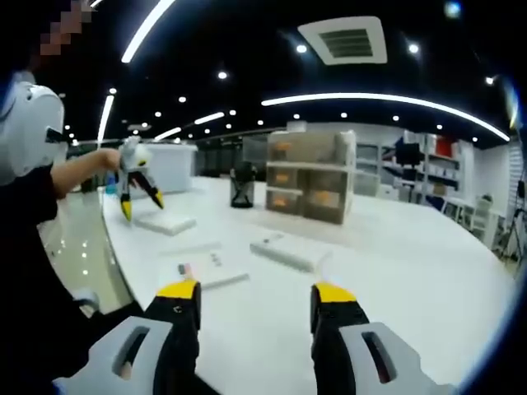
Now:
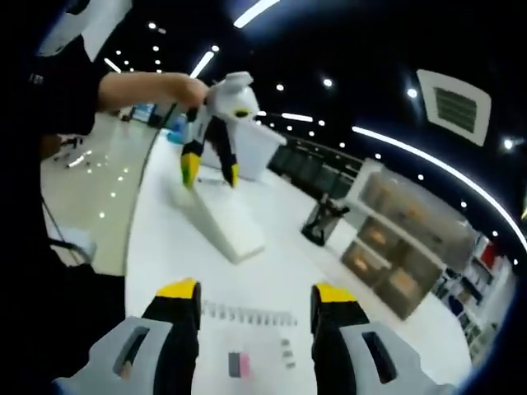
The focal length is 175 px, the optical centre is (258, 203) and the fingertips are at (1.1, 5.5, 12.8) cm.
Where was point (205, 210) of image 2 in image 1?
[155, 226]
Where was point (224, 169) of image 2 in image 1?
[153, 198]
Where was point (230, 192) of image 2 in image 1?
[163, 213]
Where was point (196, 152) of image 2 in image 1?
[126, 200]
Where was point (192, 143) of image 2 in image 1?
[122, 196]
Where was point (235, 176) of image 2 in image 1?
[162, 200]
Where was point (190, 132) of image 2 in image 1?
[119, 190]
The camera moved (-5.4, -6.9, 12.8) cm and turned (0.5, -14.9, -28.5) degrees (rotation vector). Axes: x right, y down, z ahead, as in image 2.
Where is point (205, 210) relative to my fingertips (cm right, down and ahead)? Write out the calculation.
In image 1: (155, 226)
Lens distortion: too large to triangulate
Depth by eye ≈ 23.2 cm
Right of the camera ≈ -7.2 cm
Down from the camera ≈ 0.9 cm
Offset = (right, down, depth) − fingertips = (-7.2, 0.9, 23.2) − (1.1, 5.5, 12.8) = (-8.3, -4.6, 10.4) cm
Between the fingers? no
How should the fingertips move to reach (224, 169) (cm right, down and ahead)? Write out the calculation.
In image 1: (153, 198)
Lens distortion: too large to triangulate
Depth by eye ≈ 32.7 cm
Right of the camera ≈ -6.5 cm
Down from the camera ≈ -6.4 cm
Offset = (right, down, depth) − fingertips = (-6.5, -6.4, 32.7) − (1.1, 5.5, 12.8) = (-7.6, -11.9, 19.9) cm
Between the fingers? no
